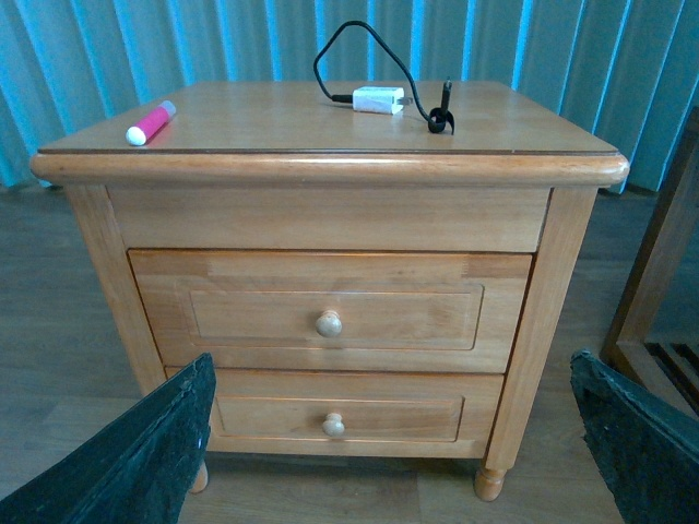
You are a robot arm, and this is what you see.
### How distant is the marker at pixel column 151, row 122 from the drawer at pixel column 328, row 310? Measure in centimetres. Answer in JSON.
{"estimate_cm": 23.4}

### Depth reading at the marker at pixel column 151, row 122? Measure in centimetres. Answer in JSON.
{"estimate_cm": 38.3}

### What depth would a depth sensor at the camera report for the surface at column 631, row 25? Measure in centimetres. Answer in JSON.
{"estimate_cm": 134.0}

